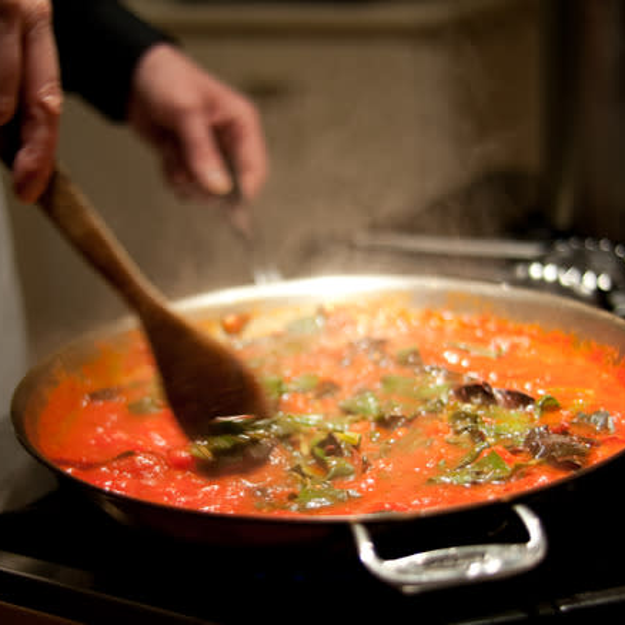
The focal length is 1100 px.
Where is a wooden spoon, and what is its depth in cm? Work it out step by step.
Position in the image: (167, 334)
Opposite edges: (50, 180), (233, 414)
Size in the image = √((233 − 50)² + (414 − 180)²) = 297 px
True size ≈ 17.0 cm
Depth = focal length × true size / size in the image = 1100 × 17.0 / 297 = 63.0 cm
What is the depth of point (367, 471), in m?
0.561
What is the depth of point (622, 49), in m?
0.830
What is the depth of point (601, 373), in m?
0.652
